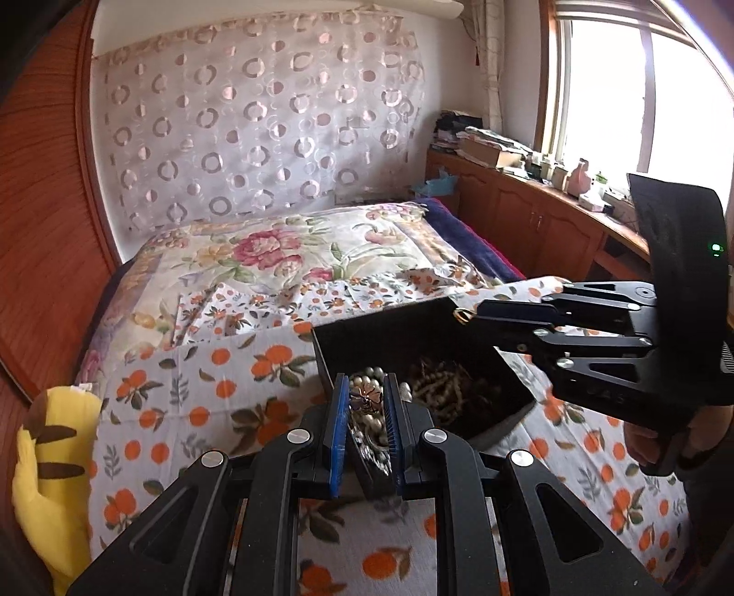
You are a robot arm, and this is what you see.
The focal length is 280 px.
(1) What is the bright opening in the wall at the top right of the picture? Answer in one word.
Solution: Window
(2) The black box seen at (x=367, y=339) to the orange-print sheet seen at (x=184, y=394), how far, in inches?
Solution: Around 7.3 in, point to point.
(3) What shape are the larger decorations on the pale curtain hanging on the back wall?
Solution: They are ring-shaped.
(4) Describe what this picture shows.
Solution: A gripper reaches into an open black box of beads and jewelry on an orange-patterned cloth, while a second hand-held gripper is at the right, in a bedroom with a floral bed.
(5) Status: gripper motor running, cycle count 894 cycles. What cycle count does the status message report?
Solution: The reported cycle count is 894 cycles.
